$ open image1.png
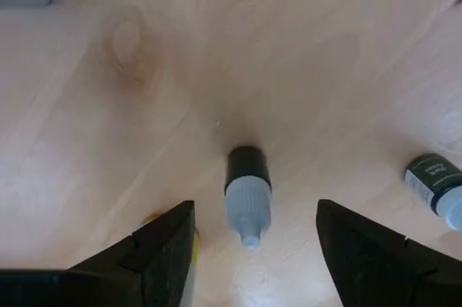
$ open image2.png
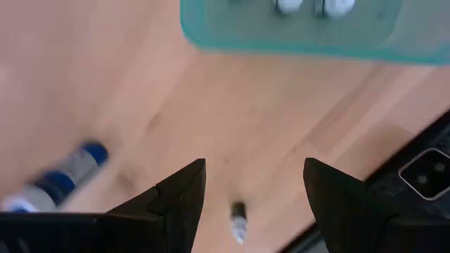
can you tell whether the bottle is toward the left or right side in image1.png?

right

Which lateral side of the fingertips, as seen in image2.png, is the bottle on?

left

